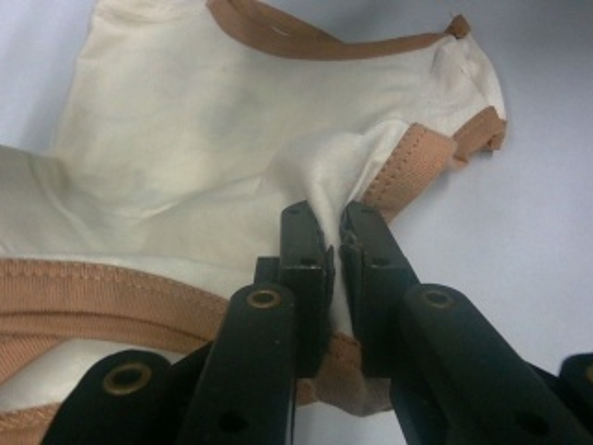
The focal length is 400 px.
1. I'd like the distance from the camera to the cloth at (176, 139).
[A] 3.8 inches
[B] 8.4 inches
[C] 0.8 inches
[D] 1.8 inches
B
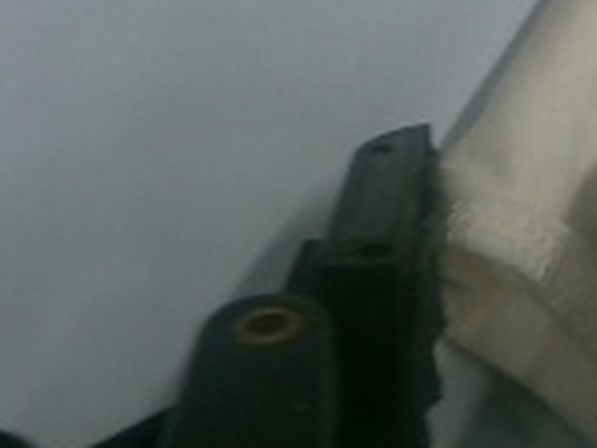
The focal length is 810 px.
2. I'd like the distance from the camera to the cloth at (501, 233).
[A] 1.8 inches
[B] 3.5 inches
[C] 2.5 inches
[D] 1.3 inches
B
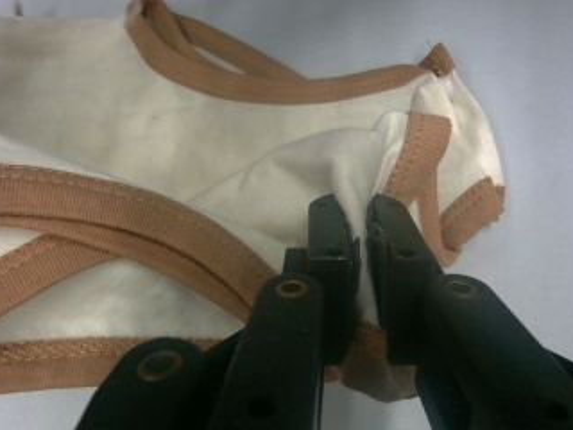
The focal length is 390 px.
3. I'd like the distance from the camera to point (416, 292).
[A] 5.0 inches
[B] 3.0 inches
B
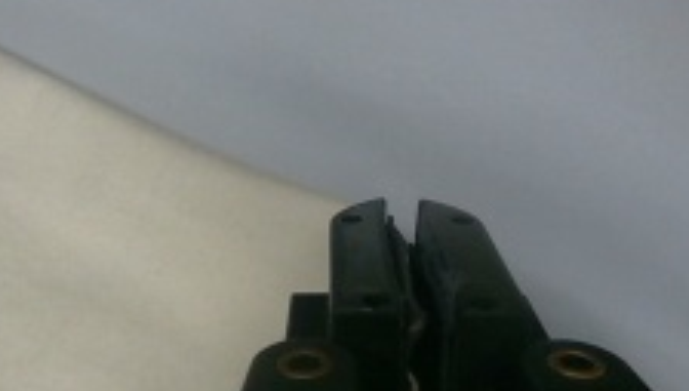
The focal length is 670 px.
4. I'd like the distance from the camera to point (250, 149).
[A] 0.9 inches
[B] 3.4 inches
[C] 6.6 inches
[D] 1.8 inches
C
